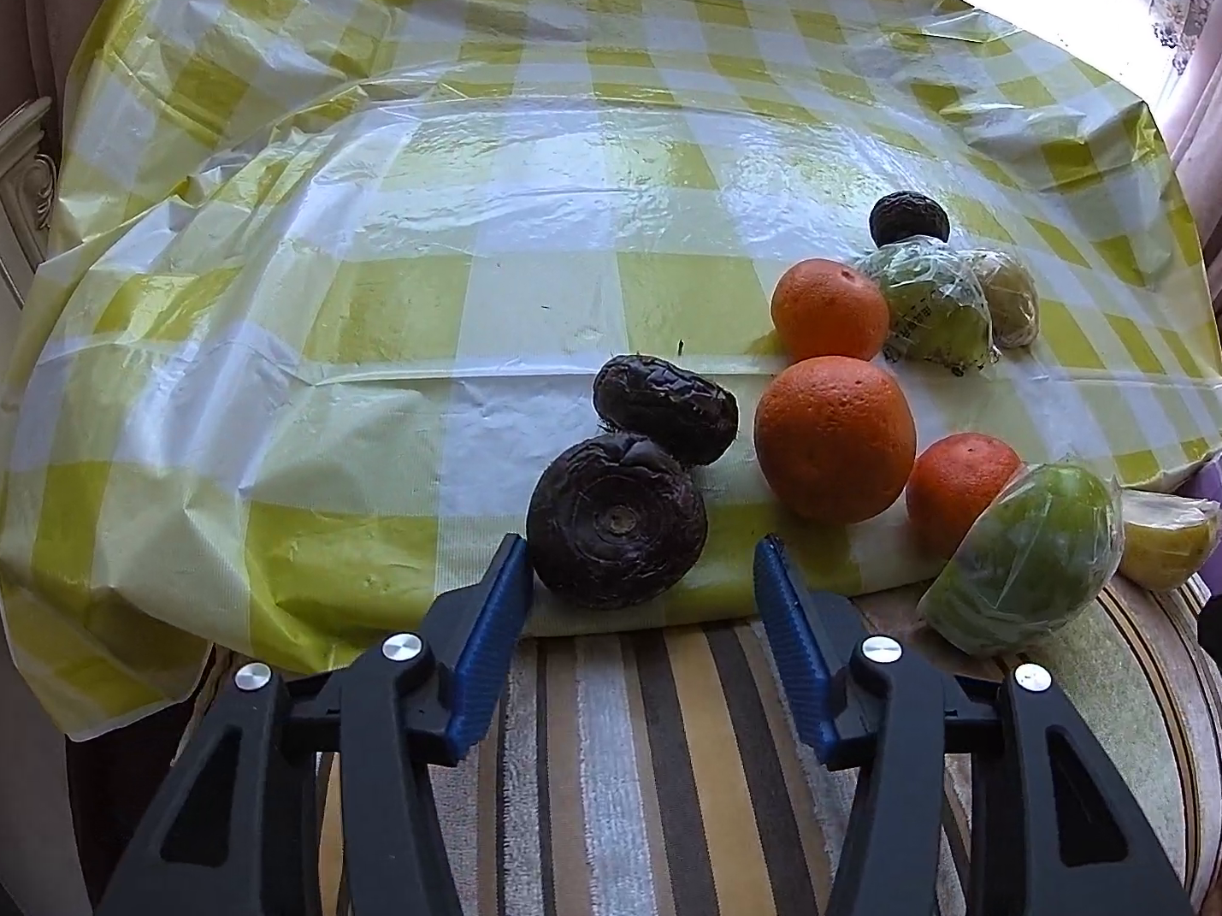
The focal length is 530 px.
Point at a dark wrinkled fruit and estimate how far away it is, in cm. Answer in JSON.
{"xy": [616, 512], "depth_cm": 11.2}
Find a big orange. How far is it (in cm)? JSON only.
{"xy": [835, 419], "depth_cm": 11.9}
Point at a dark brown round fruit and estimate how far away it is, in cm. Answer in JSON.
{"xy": [900, 215], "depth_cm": 20.5}
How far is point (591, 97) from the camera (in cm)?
30.3
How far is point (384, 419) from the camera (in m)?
0.142
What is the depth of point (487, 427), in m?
0.147
